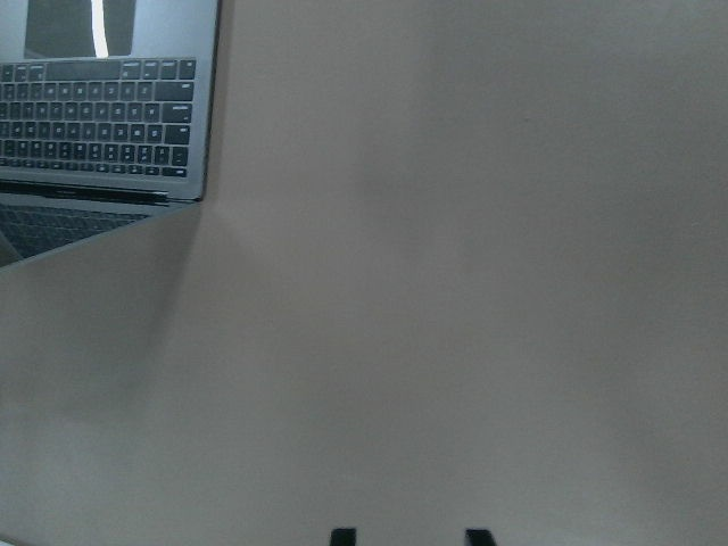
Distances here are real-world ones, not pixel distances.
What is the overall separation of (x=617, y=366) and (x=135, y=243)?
411 mm

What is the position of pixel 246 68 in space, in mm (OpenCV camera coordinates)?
(-100, -169, 440)

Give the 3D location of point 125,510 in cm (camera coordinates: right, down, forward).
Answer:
(-22.6, 22.5, 49.4)

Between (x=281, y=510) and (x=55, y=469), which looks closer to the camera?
(x=281, y=510)

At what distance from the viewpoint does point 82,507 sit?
1.682 feet

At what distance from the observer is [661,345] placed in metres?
0.34

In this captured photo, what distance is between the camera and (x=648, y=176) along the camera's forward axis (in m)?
0.34

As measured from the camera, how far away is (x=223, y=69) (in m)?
0.45

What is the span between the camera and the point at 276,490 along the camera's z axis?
0.44 metres

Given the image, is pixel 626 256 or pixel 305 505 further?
pixel 305 505

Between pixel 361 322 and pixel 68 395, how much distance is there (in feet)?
1.04

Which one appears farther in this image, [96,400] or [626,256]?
[96,400]

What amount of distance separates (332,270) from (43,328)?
1.052ft

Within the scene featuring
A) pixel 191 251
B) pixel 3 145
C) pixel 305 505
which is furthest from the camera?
pixel 3 145

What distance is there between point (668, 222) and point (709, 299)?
0.05m

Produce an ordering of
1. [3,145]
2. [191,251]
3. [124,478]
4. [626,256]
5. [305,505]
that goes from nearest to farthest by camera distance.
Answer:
[626,256], [305,505], [191,251], [124,478], [3,145]

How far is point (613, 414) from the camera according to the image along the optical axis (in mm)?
350

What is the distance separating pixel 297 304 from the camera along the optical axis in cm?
42.9

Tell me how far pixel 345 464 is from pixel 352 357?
0.281 ft

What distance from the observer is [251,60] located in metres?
0.44

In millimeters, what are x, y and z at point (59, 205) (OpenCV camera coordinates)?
(-293, -63, 503)

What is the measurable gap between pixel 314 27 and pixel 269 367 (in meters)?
0.28

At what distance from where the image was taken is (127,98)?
474mm
